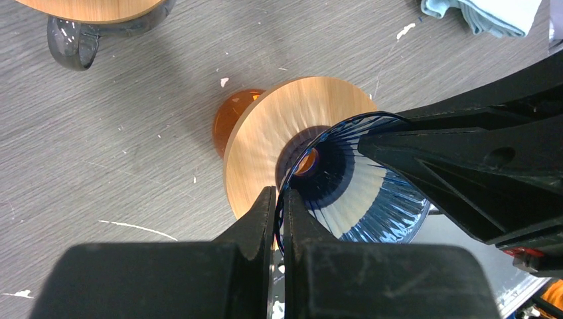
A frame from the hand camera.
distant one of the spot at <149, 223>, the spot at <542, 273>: The spot at <149, 223>
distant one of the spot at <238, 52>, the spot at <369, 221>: The spot at <238, 52>
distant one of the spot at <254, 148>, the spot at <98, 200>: The spot at <98, 200>
